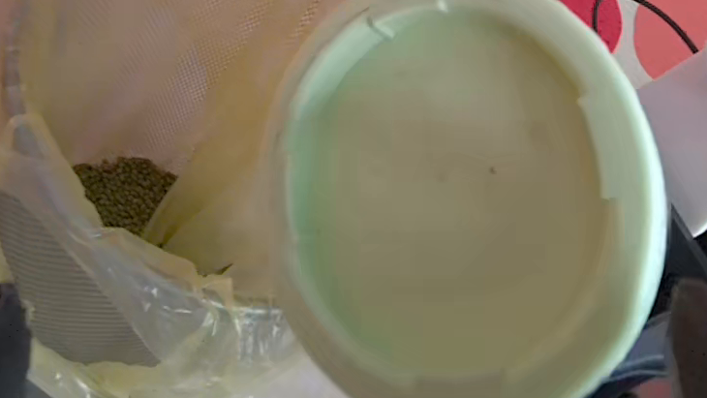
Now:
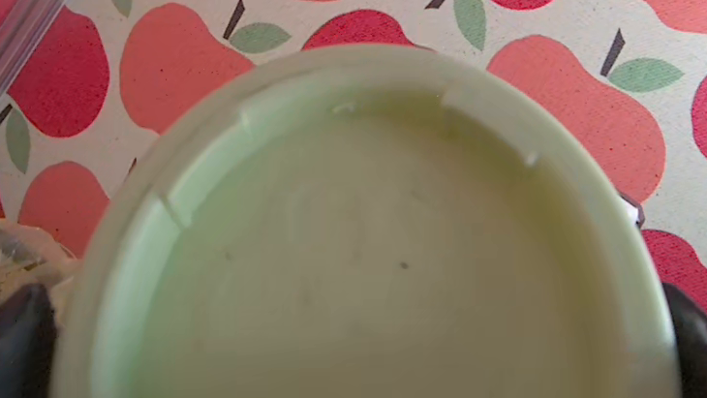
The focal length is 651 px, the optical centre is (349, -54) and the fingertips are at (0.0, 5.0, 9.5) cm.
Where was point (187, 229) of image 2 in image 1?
[388, 38]
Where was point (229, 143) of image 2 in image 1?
[423, 10]
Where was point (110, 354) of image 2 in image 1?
[309, 94]
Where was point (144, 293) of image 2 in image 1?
[344, 66]
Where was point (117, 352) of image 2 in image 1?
[314, 93]
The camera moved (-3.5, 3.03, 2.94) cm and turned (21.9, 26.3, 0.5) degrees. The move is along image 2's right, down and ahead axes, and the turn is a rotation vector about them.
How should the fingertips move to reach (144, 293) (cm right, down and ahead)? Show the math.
Match in image 1: (344, 66)
Lens distortion: small
With the camera's turn undone = (344, 66) rotated by (-21.9, -26.3, -0.5) degrees = (-12, 404)
Disparity in x = -12 - 144 = -156 px
Pixels from centre = -12 - 349 = -361 px
Depth = (focal length * move right - pixels from centre * move ahead) / disparity = (651 * (-3.5) - (-361) * 2.94) / (-156) = (-2278.5 - (-1061.34)) / (-156) = -1217.16 / (-156) = 7.8 cm
Right of the camera ~ -2.5 cm
Down from the camera ~ 3.9 cm
Offset = (right, down, depth) - fingertips = (-2.5, 3.9, 7.8) - (0.0, 5.0, 9.5) = (-2.5, -1.1, -1.7) cm
Would the fingertips close on that exact spot? maybe
